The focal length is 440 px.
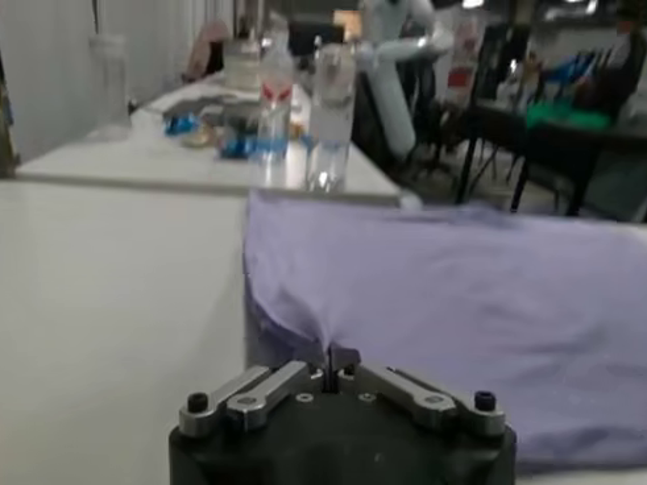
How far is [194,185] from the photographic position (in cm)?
65.5

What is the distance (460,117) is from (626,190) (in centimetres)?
118.7

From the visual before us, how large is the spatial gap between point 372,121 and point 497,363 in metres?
2.42

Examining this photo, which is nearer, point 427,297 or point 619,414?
point 619,414

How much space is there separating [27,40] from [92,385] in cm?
225.3

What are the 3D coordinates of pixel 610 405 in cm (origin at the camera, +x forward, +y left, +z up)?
(29.8, -19.3, -10.9)

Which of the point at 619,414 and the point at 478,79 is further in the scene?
the point at 478,79

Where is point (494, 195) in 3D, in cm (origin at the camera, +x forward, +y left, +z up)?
(369.8, -142.3, 38.8)

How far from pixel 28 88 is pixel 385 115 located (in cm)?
170.9

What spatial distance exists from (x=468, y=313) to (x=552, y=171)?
7.622 feet

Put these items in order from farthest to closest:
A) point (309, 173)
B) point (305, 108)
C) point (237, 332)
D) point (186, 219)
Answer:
point (305, 108) > point (309, 173) > point (186, 219) > point (237, 332)

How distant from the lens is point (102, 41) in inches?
31.51

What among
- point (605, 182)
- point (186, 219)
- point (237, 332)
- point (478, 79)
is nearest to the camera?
point (237, 332)

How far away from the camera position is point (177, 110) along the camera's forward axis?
1217 mm

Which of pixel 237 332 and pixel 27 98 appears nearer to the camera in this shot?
pixel 237 332

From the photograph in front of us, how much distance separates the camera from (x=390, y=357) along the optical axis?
32.2 cm

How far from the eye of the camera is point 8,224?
45.7 cm

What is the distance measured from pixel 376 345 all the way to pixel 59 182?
546 mm

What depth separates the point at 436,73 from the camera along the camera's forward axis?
5.04 meters

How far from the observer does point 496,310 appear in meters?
0.40

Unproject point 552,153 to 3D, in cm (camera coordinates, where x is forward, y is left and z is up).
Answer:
(237.8, -121.9, 47.3)

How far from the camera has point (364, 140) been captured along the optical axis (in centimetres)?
279.1

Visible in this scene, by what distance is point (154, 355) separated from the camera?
29.7 centimetres
